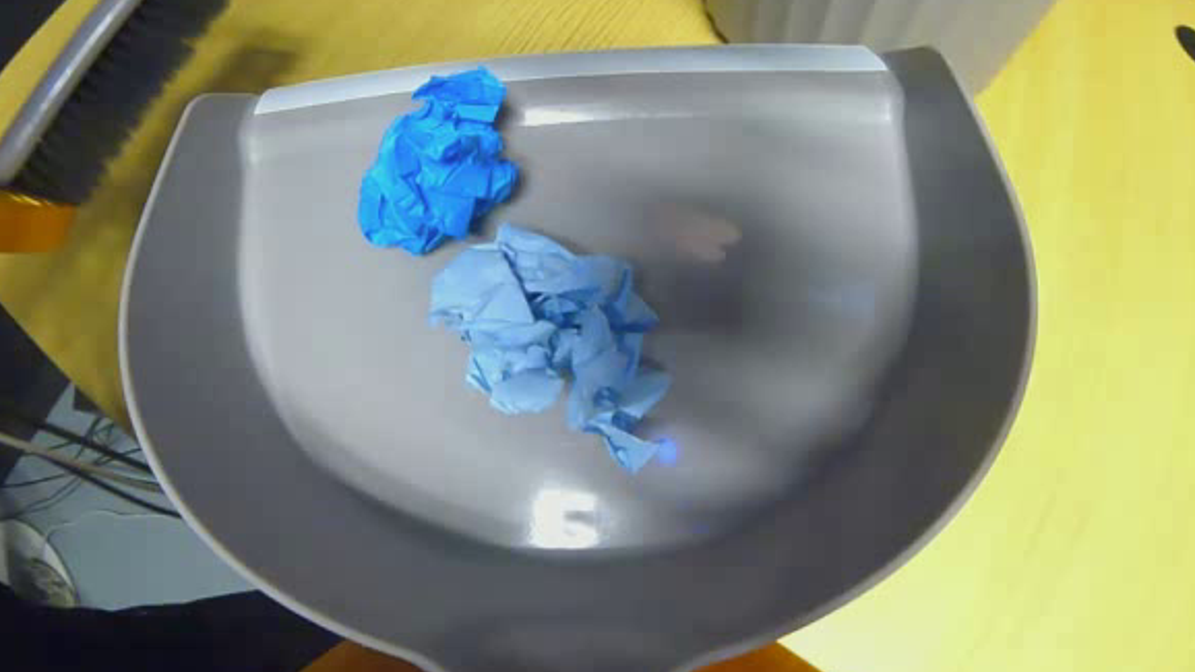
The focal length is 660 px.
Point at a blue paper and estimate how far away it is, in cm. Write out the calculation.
Position in the image: (548, 313)
Opposite edges: (435, 278), (666, 384)
Size in pixels = sqrt((666 - 435)^2 + (384 - 278)^2) = 254 px
Actual size ≈ 6.2 cm
Depth = focal length * actual size / size in pixels = 660 * 6.2 / 254 = 16.1 cm
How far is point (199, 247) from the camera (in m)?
0.160
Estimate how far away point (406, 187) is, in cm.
16.3
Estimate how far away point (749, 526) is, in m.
0.128
